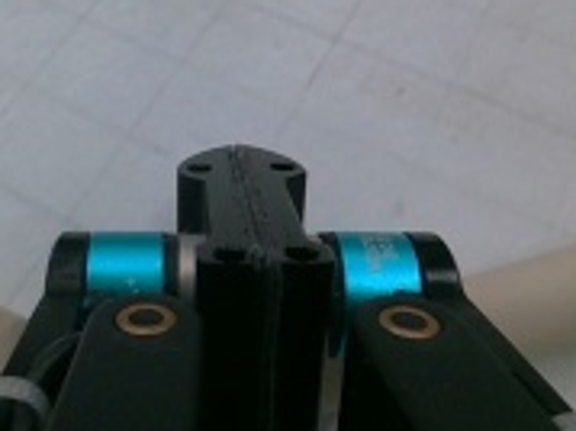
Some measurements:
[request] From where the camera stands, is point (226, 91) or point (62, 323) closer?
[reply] point (62, 323)
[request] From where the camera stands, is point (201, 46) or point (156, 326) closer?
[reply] point (156, 326)
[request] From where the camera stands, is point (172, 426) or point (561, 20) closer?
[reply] point (172, 426)
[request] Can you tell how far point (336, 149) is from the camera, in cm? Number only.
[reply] 12.8
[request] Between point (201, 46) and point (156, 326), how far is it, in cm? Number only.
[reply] 8.3
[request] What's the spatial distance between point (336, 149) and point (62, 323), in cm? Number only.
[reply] 6.9
